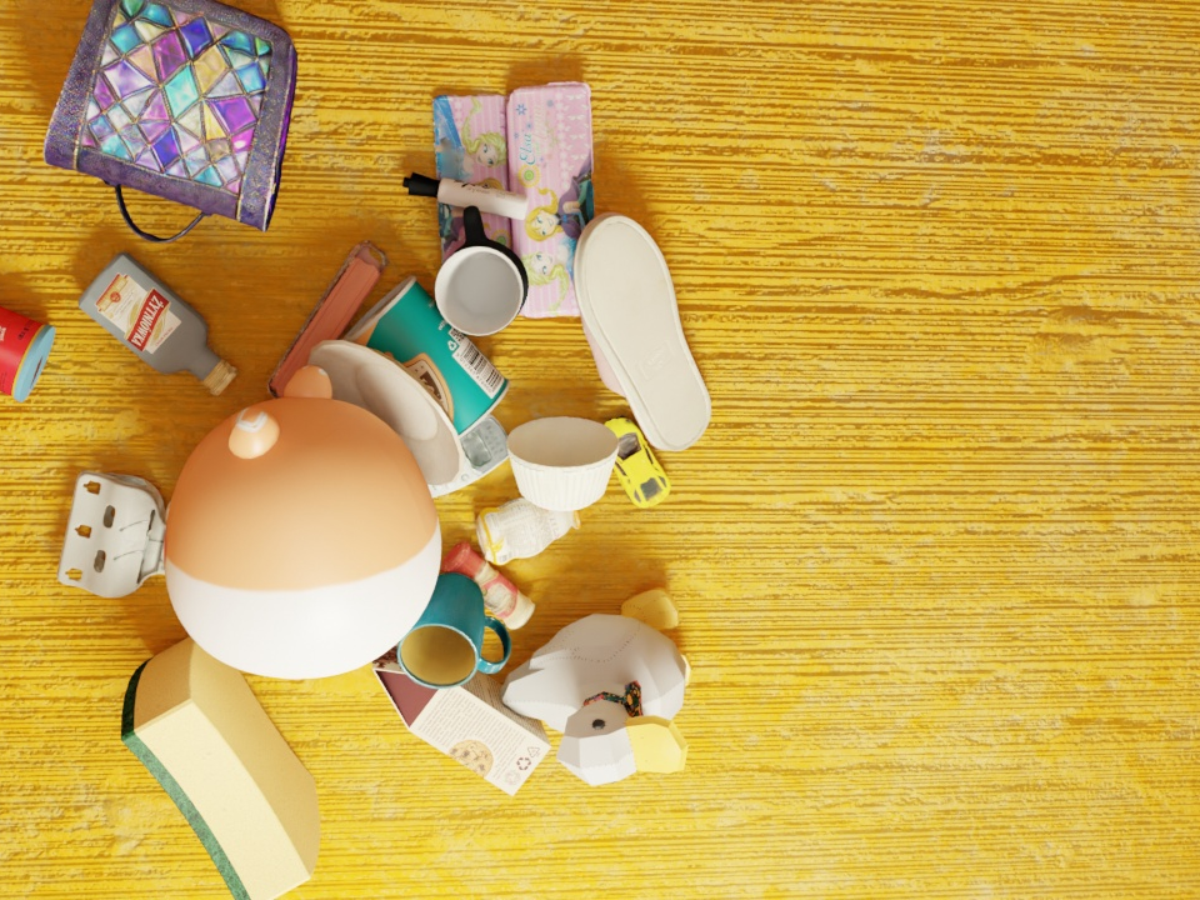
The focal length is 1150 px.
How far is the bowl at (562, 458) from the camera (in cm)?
118.8
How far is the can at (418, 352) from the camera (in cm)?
114.9
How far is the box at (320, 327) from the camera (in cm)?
116.0
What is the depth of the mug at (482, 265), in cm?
111.7
